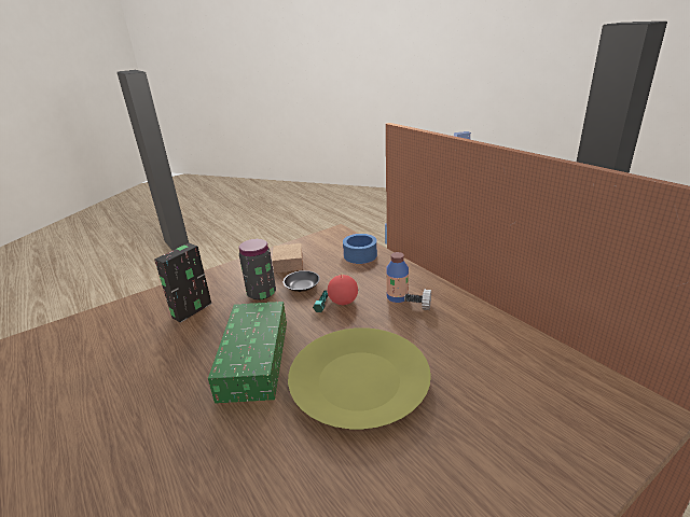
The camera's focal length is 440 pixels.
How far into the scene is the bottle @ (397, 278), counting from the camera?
1045 mm.
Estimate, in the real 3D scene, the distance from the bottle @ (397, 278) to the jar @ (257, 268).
338 mm.
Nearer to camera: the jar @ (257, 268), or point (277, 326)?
Point (277, 326).
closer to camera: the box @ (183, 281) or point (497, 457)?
Point (497, 457).
